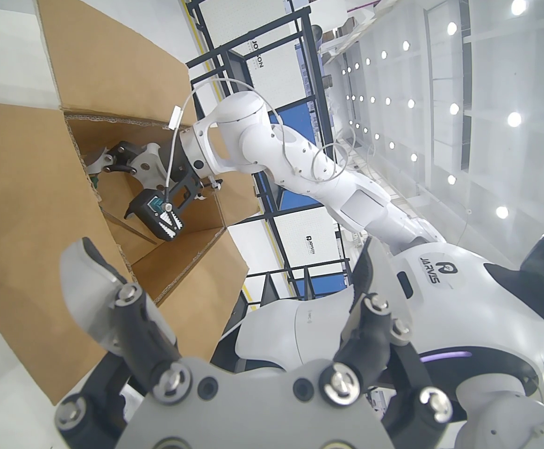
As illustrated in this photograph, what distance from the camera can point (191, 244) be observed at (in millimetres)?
442

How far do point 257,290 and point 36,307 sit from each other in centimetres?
278.1

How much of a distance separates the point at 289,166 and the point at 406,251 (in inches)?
13.72

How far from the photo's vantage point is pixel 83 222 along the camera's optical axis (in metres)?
0.19

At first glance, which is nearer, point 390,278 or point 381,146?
point 390,278

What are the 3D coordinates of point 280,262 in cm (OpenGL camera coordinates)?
(14.9, -66.8, -393.6)

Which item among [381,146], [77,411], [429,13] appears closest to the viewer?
[77,411]

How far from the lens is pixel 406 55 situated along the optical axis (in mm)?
4468

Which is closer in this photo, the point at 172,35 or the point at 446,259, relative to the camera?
the point at 446,259

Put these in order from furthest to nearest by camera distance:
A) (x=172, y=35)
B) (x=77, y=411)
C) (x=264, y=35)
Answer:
1. (x=264, y=35)
2. (x=172, y=35)
3. (x=77, y=411)

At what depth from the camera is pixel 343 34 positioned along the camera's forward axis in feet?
15.87

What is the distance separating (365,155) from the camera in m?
6.29

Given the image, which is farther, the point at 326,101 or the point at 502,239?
the point at 502,239

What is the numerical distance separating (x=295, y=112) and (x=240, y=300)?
239.2 cm

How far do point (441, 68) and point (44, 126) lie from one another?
5.59 m

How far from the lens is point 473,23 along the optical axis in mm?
3162

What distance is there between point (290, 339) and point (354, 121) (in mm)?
6718

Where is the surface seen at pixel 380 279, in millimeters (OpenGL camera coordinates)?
(47, -24, -98)

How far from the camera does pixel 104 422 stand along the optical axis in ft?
0.19

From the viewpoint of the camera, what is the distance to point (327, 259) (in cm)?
388.4

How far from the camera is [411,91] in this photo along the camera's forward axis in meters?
4.69

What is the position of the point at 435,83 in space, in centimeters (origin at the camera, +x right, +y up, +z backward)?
(302.4, 261.3, -416.3)

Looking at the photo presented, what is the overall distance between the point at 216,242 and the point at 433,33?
219.68 inches
